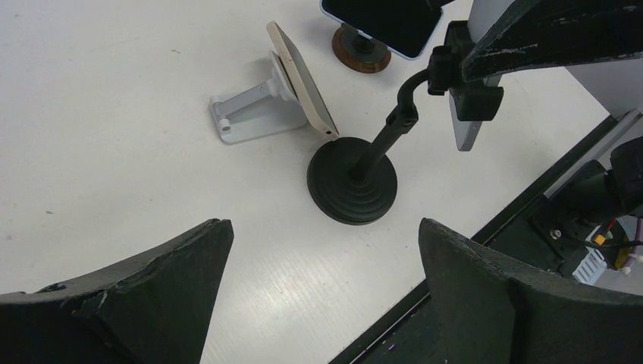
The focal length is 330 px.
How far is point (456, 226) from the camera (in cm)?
41.8
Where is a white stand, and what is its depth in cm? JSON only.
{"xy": [261, 113], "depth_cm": 40.4}
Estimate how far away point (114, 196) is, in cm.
33.4
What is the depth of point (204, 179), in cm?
36.3
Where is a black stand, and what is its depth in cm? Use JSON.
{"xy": [351, 171], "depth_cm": 39.0}
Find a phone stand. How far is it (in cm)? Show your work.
Pixel: (362, 53)
Endpoints: (333, 38), (386, 66)
Size in pixels = √((386 − 333)² + (66 − 38)²) = 60 px
Actual size ≈ 8.9 cm
Depth = focal length × actual size ÷ size in pixels = 330 × 8.9 ÷ 60 = 49.0 cm
